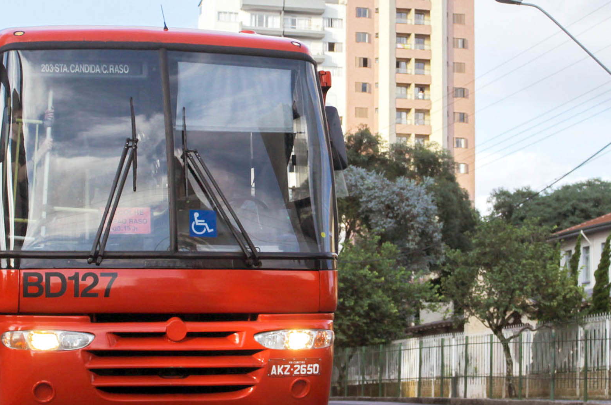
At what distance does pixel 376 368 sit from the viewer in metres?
45.9

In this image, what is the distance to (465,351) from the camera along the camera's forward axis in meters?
37.1

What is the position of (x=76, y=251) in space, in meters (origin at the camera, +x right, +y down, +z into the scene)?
(-1.56, 0.34, 8.36)

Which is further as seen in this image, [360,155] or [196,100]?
[360,155]

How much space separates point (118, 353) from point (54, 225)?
0.99 m

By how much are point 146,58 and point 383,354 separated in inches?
1430

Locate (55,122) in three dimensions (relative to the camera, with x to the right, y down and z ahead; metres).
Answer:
(-1.79, -0.57, 8.77)

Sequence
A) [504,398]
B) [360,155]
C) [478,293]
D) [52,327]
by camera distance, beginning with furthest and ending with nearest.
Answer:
[360,155]
[478,293]
[504,398]
[52,327]

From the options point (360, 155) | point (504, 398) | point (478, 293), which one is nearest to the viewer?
point (504, 398)

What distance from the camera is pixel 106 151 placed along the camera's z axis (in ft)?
28.6

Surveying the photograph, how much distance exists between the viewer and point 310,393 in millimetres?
8773

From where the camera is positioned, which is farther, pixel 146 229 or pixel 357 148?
pixel 357 148

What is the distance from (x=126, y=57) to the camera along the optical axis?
913 cm

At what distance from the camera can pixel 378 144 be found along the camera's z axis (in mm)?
75127

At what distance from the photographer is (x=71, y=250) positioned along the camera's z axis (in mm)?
8369

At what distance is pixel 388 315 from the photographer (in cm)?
5026

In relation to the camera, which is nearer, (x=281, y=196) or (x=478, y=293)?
(x=281, y=196)

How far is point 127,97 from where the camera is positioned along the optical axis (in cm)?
897

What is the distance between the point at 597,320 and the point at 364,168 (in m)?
40.4

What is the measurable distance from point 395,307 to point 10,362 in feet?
139

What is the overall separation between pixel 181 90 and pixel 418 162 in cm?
6687

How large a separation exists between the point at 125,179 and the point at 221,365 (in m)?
1.46

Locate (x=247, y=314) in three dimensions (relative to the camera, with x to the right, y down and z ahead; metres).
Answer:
(-0.41, 0.78, 8.64)
